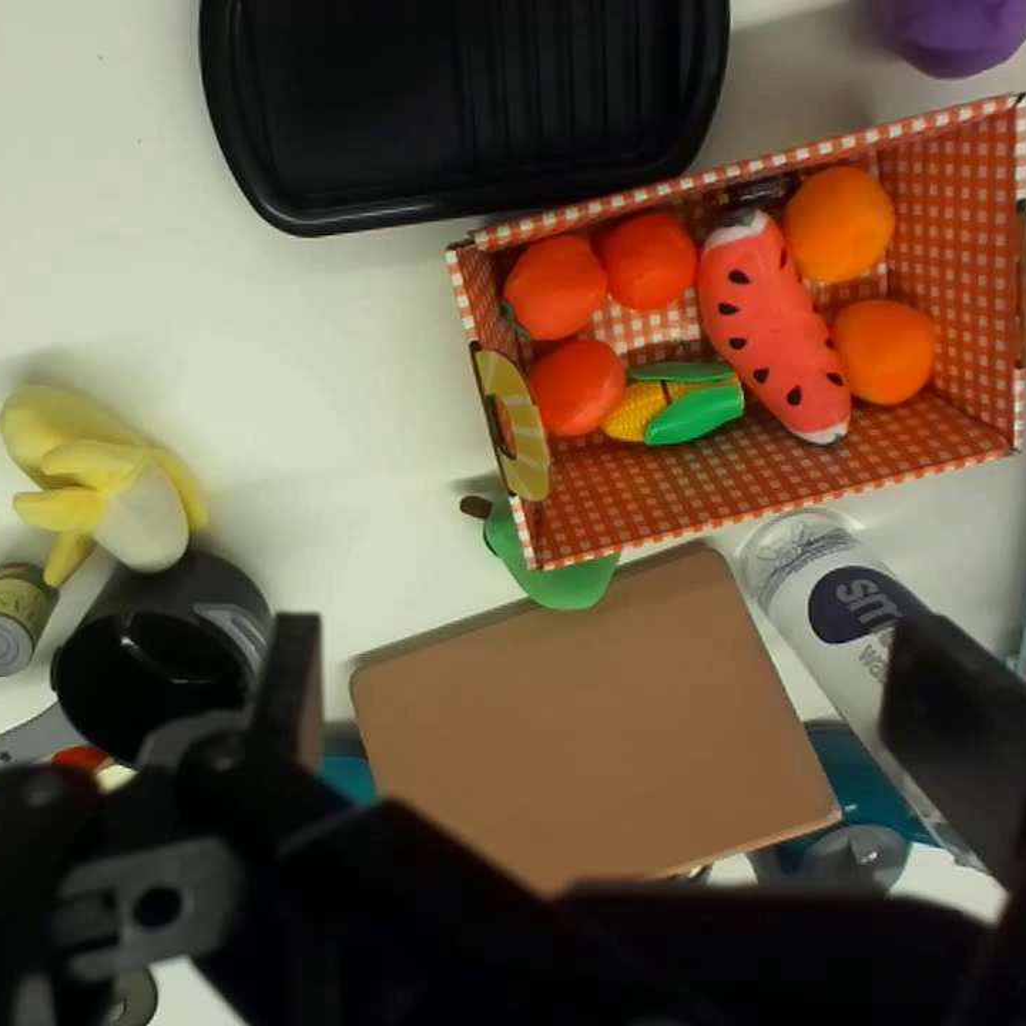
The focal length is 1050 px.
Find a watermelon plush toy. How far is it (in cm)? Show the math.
Position in the image: (771, 328)
Edge pixels: (716, 225), (821, 444)
Span in the image = √((821 - 716)² + (444 - 225)²) = 243 px
Actual span ≈ 13.5 cm
Depth = focal length · actual span / span in the image = 1050 · 13.5 / 243 = 58.3 cm
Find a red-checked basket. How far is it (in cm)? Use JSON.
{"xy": [734, 479], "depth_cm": 56.9}
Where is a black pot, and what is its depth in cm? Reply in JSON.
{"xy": [163, 647], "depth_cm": 65.6}
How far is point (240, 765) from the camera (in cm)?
11.3
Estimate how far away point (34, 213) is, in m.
0.554
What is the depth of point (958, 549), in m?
0.679
